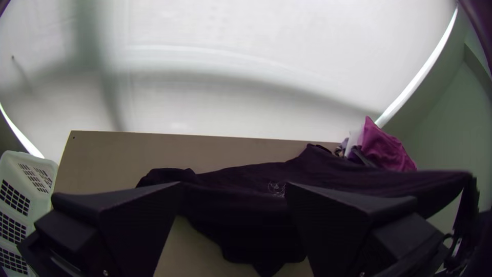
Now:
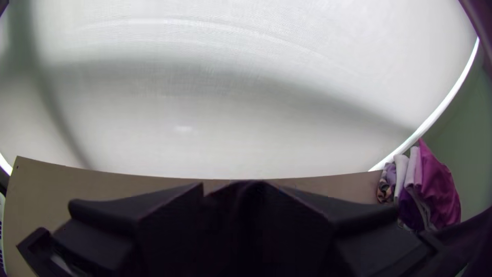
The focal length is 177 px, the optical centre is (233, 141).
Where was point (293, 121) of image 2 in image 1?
[265, 105]
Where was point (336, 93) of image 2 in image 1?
[291, 87]
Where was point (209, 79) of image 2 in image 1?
[217, 82]
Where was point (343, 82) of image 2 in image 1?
[294, 80]
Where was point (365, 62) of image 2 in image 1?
[307, 67]
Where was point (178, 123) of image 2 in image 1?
[198, 106]
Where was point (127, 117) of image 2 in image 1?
[168, 103]
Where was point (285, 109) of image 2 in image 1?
[259, 98]
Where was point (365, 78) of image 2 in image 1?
[310, 77]
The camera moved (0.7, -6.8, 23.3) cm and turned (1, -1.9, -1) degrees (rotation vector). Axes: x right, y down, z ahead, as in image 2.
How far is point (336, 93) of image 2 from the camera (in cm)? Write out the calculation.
Match in image 1: (291, 87)
Lens distortion: too large to triangulate
Estimated depth ≈ 28.7 cm
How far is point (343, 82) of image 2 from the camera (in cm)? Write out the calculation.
Match in image 1: (294, 80)
Lens distortion: too large to triangulate
Estimated depth ≈ 26.4 cm
